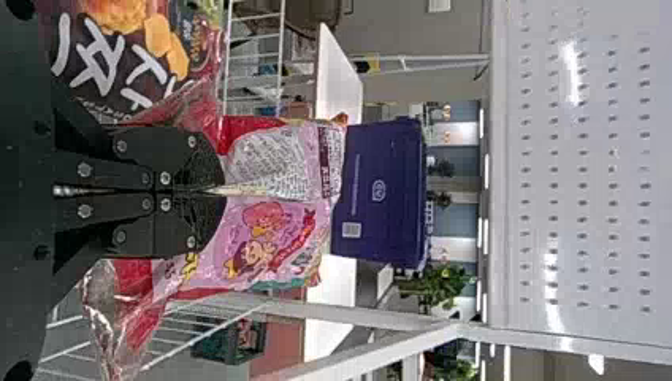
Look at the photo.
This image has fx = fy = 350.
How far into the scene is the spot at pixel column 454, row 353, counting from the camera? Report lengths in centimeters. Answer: 816.5 cm
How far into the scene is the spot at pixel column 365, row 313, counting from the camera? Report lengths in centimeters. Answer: 38.5 cm
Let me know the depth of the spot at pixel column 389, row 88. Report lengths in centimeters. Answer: 245.4 cm
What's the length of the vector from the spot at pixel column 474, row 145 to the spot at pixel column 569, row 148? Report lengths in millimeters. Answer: 8667 mm
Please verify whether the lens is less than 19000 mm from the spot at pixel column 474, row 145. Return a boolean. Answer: true
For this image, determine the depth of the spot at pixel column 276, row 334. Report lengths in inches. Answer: 101.9 in
